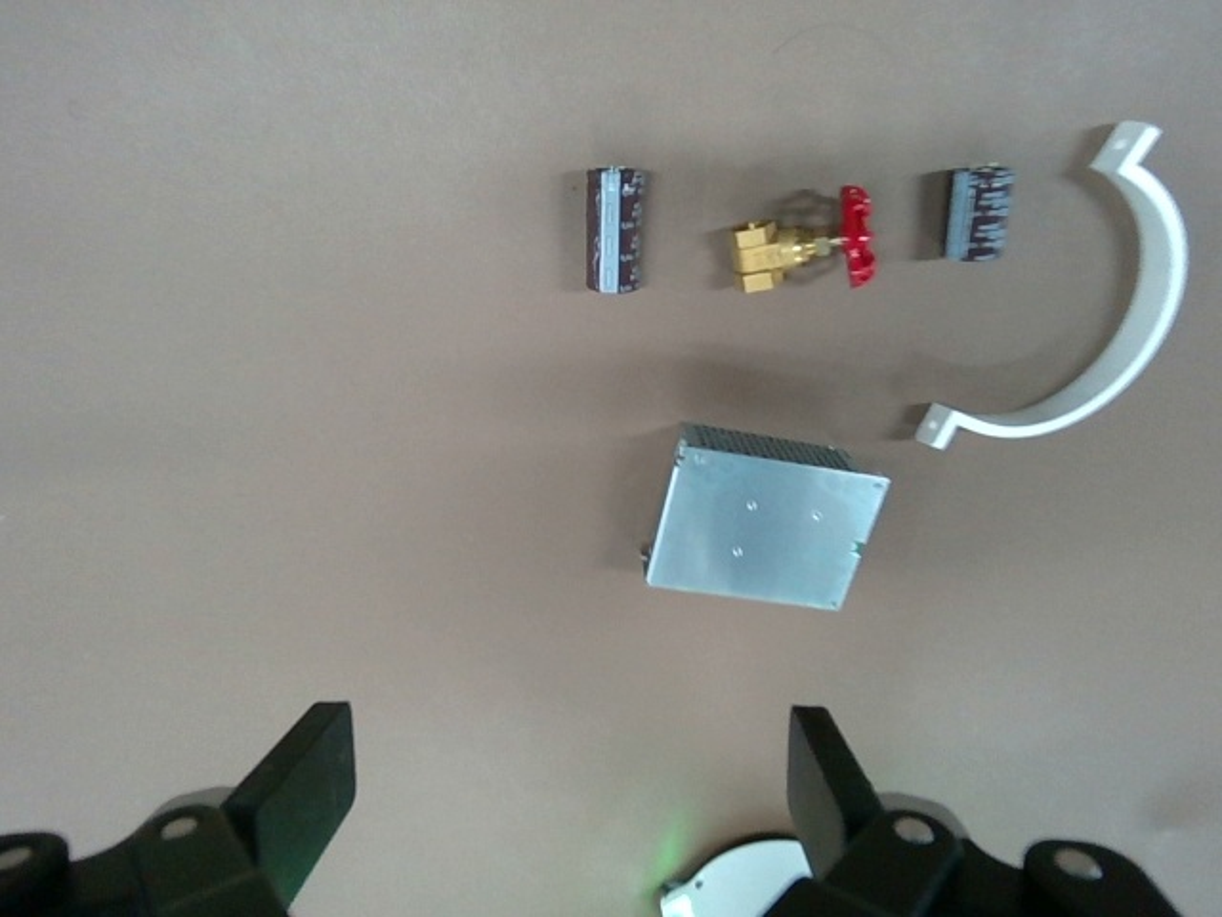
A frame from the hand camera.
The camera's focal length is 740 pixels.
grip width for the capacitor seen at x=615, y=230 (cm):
2.8
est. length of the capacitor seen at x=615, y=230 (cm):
6.2
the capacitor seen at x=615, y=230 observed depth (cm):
38.1
